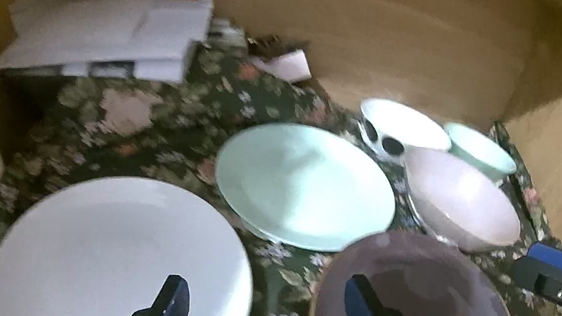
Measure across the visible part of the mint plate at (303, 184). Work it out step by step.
Real size: about 18.7 cm
Edge pixels: (215, 165), (396, 209)
Apparent size = sqrt((396 - 215)^2 + (209 - 165)^2) = 186 px
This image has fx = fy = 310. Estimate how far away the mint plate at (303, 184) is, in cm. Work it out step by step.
Distance = focal length * real size / apparent size = 310 * 18.7 / 186 = 31.2 cm
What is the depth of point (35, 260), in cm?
18.3
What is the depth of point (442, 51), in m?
0.390
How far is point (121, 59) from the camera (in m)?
0.202
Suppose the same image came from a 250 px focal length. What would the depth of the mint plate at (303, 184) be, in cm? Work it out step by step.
Distance = focal length * real size / apparent size = 250 * 18.7 / 186 = 25.1 cm
